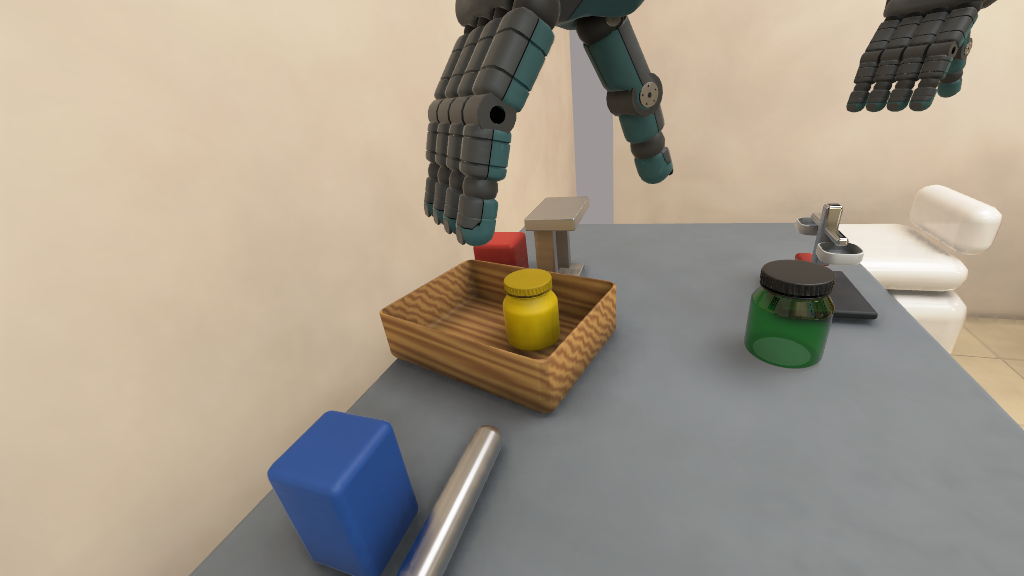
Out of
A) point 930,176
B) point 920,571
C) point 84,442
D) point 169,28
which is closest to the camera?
point 920,571

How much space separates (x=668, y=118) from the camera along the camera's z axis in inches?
66.59

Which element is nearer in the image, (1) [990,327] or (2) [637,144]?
(2) [637,144]

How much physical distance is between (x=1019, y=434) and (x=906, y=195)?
5.890 ft

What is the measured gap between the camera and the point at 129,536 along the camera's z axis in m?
0.344

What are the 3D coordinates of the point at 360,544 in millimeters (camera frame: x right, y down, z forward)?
(-80, 135, 212)

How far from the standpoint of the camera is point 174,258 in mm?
365

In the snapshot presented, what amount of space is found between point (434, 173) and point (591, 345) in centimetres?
20.4

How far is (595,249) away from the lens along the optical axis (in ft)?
2.106

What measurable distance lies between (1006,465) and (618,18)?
377 mm

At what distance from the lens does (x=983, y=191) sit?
1.463 meters

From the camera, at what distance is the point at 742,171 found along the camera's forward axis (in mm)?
1688

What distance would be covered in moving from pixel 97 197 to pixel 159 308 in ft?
0.325

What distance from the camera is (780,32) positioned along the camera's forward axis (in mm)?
1454

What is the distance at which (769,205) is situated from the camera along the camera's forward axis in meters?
1.711

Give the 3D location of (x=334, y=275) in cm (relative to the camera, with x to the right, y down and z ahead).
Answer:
(-24.0, -1.7, 54.5)

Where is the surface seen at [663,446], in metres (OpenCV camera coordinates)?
(0.109, 0.114, 0.289)

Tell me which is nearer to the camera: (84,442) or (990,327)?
(84,442)

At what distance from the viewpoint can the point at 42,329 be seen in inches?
11.39

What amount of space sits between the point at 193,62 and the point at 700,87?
5.653ft

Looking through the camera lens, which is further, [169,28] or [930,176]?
[930,176]

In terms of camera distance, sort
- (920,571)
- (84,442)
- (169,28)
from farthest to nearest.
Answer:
(169,28)
(84,442)
(920,571)

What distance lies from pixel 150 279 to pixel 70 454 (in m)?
0.143
